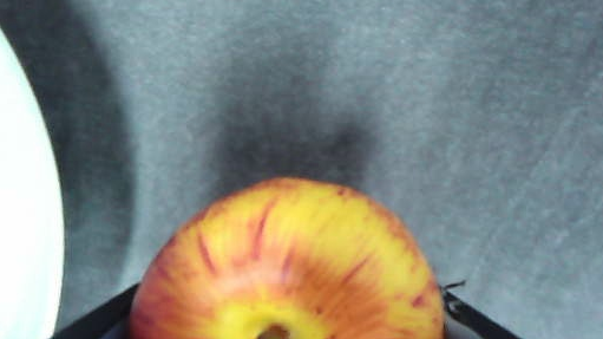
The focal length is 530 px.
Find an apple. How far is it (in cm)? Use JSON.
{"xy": [287, 317], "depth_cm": 10.0}
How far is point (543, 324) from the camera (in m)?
0.17
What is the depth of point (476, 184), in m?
0.16
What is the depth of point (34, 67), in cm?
16.1
